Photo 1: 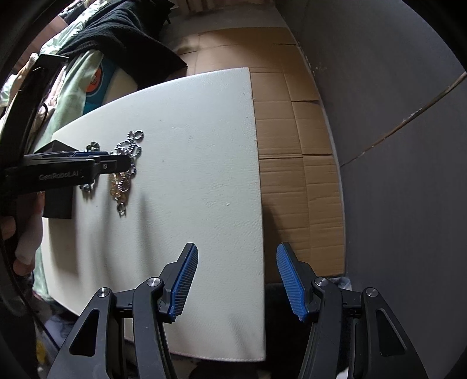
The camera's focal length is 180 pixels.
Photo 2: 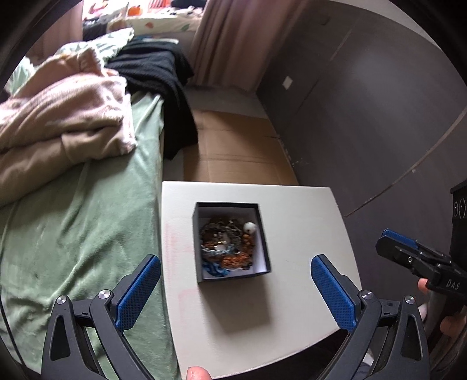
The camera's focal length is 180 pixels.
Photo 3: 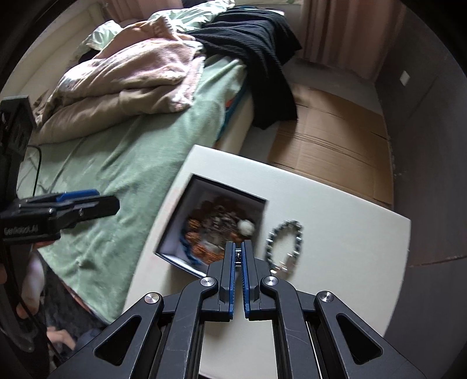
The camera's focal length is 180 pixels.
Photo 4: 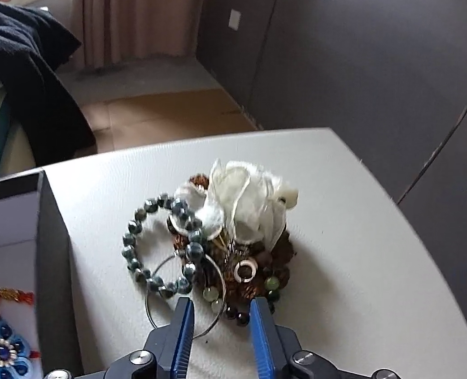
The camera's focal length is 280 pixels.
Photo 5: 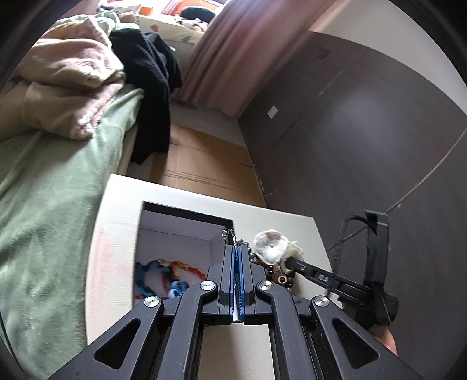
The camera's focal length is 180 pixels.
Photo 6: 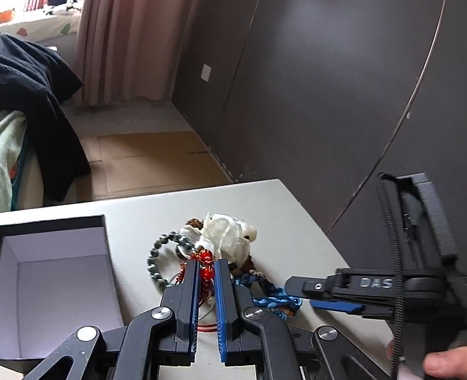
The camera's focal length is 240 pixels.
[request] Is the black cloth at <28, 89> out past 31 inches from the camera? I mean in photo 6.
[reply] no
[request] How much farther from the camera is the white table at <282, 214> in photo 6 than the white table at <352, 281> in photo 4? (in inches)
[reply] 6.4
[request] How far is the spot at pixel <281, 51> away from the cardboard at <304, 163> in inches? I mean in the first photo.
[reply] 25.7
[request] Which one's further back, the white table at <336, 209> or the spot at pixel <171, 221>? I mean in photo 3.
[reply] white table at <336, 209>
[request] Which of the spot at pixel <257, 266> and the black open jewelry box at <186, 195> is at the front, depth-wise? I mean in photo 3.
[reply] spot at pixel <257, 266>
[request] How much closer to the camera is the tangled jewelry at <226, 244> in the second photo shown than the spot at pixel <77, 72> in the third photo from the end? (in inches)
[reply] 39.5
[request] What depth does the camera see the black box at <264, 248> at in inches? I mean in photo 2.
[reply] 10.7
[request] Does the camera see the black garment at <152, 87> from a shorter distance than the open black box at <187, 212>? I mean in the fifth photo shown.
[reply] no
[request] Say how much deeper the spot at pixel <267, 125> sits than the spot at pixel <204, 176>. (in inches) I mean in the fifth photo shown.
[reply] 10.4
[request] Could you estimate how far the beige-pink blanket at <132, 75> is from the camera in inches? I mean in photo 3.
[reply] 12.0
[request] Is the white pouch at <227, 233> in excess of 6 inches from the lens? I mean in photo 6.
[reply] yes
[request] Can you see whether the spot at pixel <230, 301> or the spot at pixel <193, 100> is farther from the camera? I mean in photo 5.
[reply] spot at pixel <193, 100>
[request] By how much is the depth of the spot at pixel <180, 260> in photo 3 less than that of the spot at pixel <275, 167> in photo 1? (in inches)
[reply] 15.4
